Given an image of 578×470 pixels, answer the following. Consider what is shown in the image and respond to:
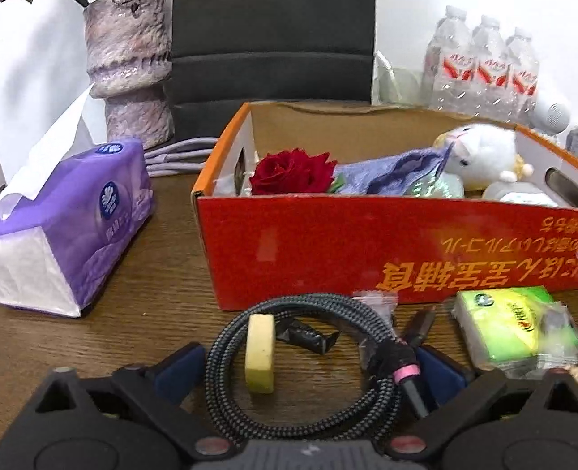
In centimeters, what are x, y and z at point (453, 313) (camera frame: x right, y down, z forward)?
(9.2, 4.3, 16.9)

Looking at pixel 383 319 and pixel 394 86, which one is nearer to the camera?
pixel 383 319

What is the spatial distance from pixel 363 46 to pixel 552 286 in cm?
33.4

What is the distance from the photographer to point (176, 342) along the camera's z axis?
0.164m

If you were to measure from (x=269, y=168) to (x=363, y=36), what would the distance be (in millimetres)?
262

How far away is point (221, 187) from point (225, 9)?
304 millimetres

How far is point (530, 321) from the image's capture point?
138mm

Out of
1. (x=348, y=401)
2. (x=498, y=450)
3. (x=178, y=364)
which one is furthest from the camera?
(x=348, y=401)

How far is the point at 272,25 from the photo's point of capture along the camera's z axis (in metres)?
0.355

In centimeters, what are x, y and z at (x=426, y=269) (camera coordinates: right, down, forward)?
(7.2, 1.7, 16.5)

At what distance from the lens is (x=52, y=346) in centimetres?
15.8

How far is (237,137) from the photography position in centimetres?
24.9

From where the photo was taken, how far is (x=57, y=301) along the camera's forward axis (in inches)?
6.62

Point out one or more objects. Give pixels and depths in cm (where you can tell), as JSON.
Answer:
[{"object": "purple cloth", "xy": [394, 167], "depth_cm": 18.5}, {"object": "green tissue pack", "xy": [510, 329], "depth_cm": 13.7}, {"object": "coiled braided cable", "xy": [309, 369]}]

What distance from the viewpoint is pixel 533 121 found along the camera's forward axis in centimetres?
44.1

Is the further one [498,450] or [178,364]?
[178,364]

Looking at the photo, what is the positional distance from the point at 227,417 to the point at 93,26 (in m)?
0.490

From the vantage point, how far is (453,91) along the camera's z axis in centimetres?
43.0
